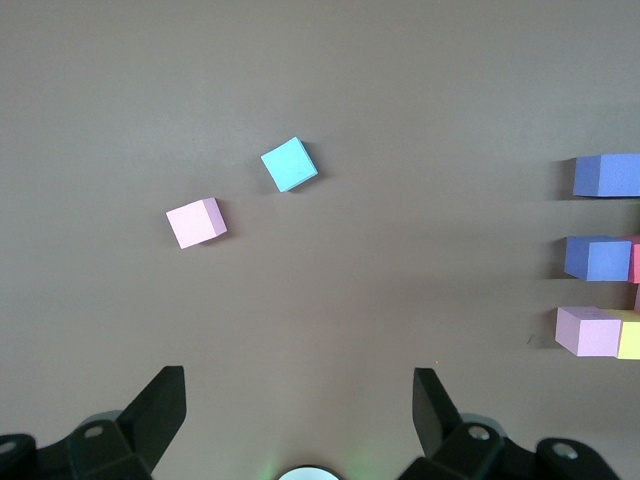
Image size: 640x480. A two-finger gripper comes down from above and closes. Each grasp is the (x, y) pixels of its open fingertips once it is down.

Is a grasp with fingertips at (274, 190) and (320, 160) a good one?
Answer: Yes

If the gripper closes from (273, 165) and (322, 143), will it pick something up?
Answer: No

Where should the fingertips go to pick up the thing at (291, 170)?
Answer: [[269, 179], [314, 152]]

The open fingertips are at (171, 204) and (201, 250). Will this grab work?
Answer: Yes

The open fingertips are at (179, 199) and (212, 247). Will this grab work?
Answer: Yes

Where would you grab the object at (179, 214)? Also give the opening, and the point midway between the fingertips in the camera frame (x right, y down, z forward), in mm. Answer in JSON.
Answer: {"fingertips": [[191, 198], [207, 244]], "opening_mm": 77, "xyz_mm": [-196, -35, 615]}

